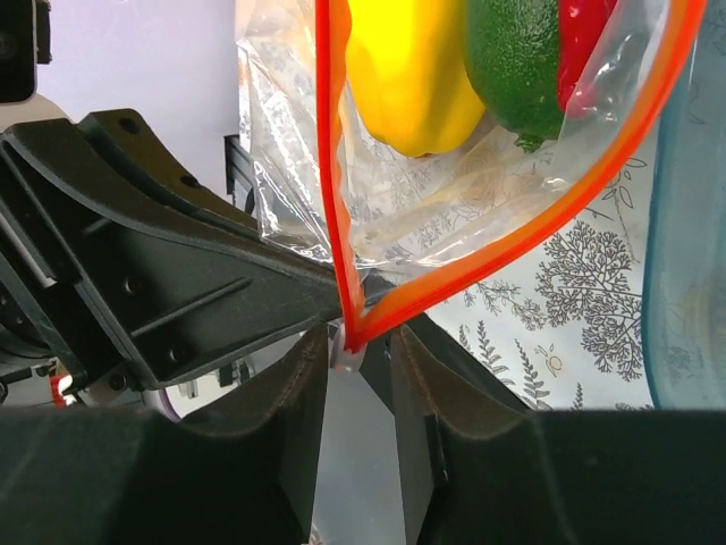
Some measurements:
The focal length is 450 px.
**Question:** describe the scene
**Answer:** Dark gripper fingers are at the bottom of the view, at the corner of a clear plastic bag with a bright rim. Yellow, green and red produce-like items are in the bag area, over a white surface printed with dark plant drawings. Another black mechanical arm reaches in from the left, and part of a bluish translucent container shows on the right.

**Question:** Which has the lower depth value, the yellow pepper at (408, 80) or the red chili at (581, 40)? Answer in a sentence.
**Answer:** That's the red chili.

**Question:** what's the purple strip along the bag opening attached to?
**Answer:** The strip isn't purple, it's orange, and it runs along the edge of the clear plastic bag.

**Question:** Which is the more faraway one, point (707, 83) or point (660, 400)? Answer in a sentence.
**Answer:** My answer is point (660, 400).

**Question:** Tell me the distance from the camera to point (169, 226). No need to be exact. Answer in a sentence.
**Answer:** It's about 0.15 m away.

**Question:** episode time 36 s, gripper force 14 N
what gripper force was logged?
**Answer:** 14 N

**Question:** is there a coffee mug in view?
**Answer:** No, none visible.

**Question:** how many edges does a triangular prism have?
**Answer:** 9 edges

